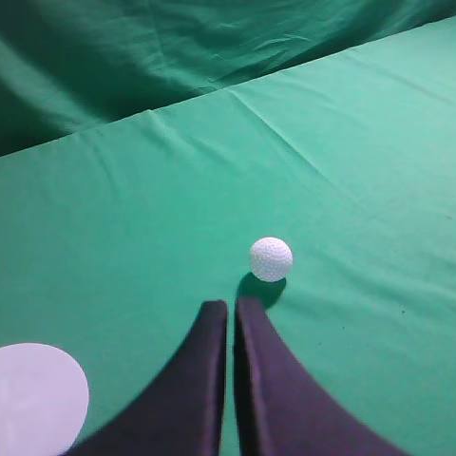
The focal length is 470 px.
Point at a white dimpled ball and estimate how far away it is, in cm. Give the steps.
Pixel: (272, 258)
Opposite edges: (271, 237), (271, 281)
Span in the image = 281 - 237 = 44 px
Actual span: about 3.9 cm
Depth = focal length * actual span / span in the image = 470 * 3.9 / 44 = 41.7 cm
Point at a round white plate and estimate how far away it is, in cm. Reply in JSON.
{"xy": [18, 401], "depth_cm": 36.1}
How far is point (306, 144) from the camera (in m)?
0.601
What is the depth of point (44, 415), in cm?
35.2
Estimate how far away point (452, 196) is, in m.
0.495
